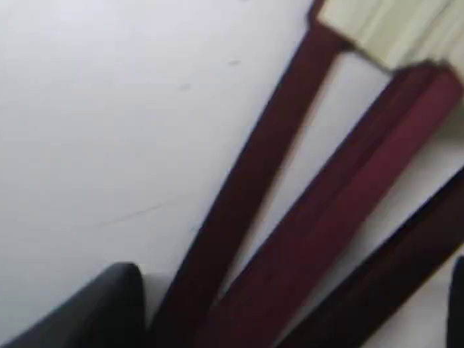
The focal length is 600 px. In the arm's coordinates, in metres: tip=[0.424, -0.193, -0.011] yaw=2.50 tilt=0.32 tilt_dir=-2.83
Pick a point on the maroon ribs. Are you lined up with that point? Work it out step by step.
Maroon ribs: at (333, 209)
Spot straight below the gripper: (285, 288)
Offset right in the image ≈ 0.010 m
Offset up in the image ≈ 0.018 m
Image right, in the arm's axes = (cos(yaw), sin(yaw)) = (cos(2.50), sin(2.50)) = (-0.801, 0.598)
Image up, in the arm's axes = (-sin(yaw), cos(yaw)) = (-0.598, -0.801)
Move = offset right · image right + offset up · image up = 0.010 · (-0.801, 0.598) + 0.018 · (-0.598, -0.801) = (-0.019, -0.008) m
Goal = tip + move = (0.424, -0.193) + (-0.019, -0.008) = (0.405, -0.201) m
Distance to move = √((-0.019)² + (-0.008)²) = 0.021 m
Lined up (within 0.02 m)? 0.021 ≥ 0.02, so no
